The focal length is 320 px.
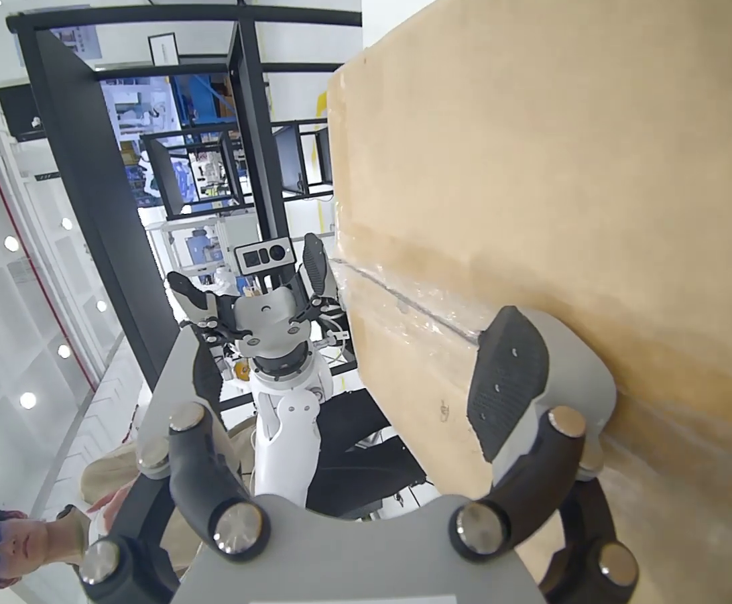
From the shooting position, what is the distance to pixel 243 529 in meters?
0.05

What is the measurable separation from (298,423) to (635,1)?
450 millimetres

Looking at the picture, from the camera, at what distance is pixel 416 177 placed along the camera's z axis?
0.14 meters

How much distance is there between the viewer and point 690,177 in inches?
2.45

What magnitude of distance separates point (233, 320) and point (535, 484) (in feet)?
0.92

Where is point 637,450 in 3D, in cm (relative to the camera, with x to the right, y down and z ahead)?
(7.1, 4.0, 8.1)

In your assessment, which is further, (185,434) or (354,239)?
(354,239)

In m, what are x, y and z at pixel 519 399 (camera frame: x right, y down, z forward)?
(0.038, 0.025, 0.079)

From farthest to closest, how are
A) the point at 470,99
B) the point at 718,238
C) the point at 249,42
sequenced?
1. the point at 249,42
2. the point at 470,99
3. the point at 718,238

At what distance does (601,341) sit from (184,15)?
0.68 metres

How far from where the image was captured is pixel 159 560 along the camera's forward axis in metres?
0.07

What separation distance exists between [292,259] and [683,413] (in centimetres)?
35.1

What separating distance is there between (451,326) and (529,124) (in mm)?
86

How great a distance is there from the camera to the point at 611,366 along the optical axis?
0.268ft

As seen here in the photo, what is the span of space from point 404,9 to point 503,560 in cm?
50.0

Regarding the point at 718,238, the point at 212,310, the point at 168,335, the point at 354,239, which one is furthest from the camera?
the point at 168,335

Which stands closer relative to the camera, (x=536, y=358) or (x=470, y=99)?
(x=536, y=358)

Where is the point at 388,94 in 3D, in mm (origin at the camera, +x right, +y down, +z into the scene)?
(11, -98, 150)

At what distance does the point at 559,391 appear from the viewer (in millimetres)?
73

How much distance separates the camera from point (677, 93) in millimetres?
59

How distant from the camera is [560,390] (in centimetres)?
7.3

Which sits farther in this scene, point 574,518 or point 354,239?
point 354,239

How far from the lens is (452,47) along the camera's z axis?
0.338 ft
